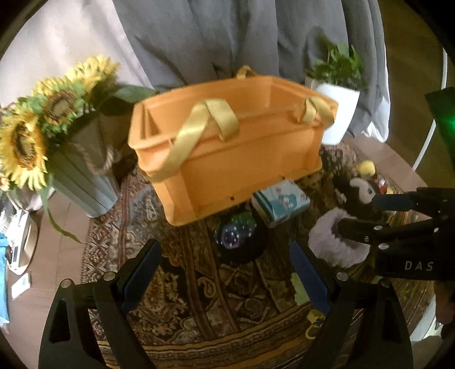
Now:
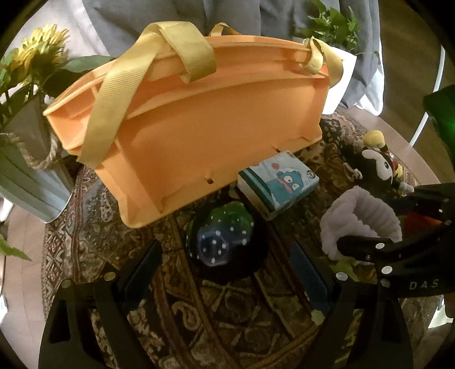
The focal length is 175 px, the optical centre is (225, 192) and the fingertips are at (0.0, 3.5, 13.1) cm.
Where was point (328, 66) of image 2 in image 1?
[320, 117]
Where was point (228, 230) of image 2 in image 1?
[241, 228]
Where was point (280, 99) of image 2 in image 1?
[285, 143]
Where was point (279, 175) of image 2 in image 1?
[280, 197]
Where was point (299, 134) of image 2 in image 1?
[301, 166]
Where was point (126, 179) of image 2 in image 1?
[176, 193]
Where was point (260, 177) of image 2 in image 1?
[266, 198]
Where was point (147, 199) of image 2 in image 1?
[189, 207]
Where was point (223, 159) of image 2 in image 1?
[242, 184]
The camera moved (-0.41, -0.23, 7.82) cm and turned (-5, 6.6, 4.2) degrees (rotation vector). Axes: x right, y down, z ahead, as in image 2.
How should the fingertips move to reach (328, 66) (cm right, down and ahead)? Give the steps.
Same point in image 1: (320, 117)
Lens distortion: too large to triangulate
Depth by eye: about 11.2 cm
Right of the camera: about 9.8 cm
Down from the camera: about -12.1 cm
Offset = (right, down, depth) - fingertips = (9.8, -12.1, 11.2) - (0.0, 3.5, 13.1) = (9.8, -15.6, -1.9) cm
Would closing now pinch that exact spot? no
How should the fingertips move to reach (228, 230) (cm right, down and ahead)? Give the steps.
Same point in image 1: (241, 228)
Lens distortion: small
Corrected for the turn = (241, 228) rotated by (5, -6.6, -4.2) degrees = (223, 212)
Disparity in y = 212 - 230 = -18 px
Pixels from centre = 212 - 192 = 20 px
Depth = (focal length * move down - pixels from centre * move ahead) / disparity = (175 * (-0.23) - 20 * 7.82) / (-18) = (-40.25 - 156.4) / (-18) = -196.65 / (-18) = 10.9 cm
Right of the camera = (x - centre x) * depth / focal length = (228 - 225) * 10.9 / 175 = 0.2 cm
Down from the camera = (y - centre y) * depth / focal length = (230 - 192) * 10.9 / 175 = 2.4 cm
Offset = (right, down, depth) - fingertips = (0.2, 2.4, 10.9) - (0.0, 3.5, 13.1) = (0.2, -1.1, -2.2) cm
Would closing now pinch that exact spot? maybe
